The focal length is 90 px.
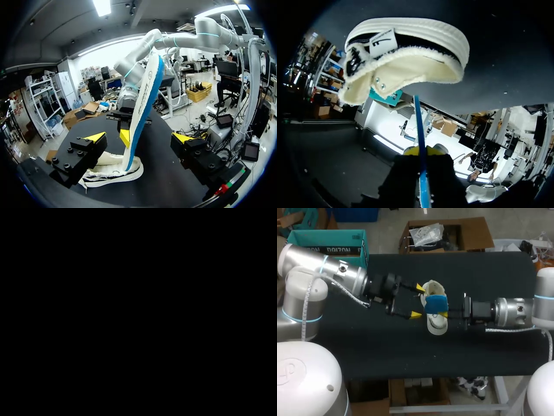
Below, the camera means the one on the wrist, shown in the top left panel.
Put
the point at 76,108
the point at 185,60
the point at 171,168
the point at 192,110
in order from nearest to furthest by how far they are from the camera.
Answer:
the point at 171,168 < the point at 192,110 < the point at 76,108 < the point at 185,60

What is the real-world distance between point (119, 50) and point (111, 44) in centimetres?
56.6

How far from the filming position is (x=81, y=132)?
20.07 inches

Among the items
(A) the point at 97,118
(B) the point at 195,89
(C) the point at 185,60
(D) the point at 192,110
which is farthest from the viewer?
(C) the point at 185,60

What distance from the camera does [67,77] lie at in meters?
3.285

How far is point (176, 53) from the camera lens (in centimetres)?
124.8

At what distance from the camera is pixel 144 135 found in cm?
38.6

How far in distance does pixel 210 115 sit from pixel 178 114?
2.213ft

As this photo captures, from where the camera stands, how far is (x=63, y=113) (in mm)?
2628

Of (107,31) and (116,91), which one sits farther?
(107,31)

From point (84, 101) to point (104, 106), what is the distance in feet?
9.095

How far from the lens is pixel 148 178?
0.200 metres

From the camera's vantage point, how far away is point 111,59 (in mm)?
4204

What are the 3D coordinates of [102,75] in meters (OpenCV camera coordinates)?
(-1.806, -1.309, 4.137)

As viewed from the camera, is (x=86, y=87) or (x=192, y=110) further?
(x=86, y=87)

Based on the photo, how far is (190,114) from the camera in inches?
61.49

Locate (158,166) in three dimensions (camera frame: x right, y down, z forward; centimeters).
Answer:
(6.1, 20.7, 23.1)

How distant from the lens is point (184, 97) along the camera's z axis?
1.735 m

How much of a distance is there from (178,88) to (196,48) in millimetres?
1652

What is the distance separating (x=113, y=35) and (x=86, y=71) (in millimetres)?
2329

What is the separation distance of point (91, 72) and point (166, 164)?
510.3cm

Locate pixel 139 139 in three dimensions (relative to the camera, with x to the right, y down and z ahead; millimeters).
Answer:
(1, 163, 369)

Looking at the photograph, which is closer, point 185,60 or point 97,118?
point 97,118
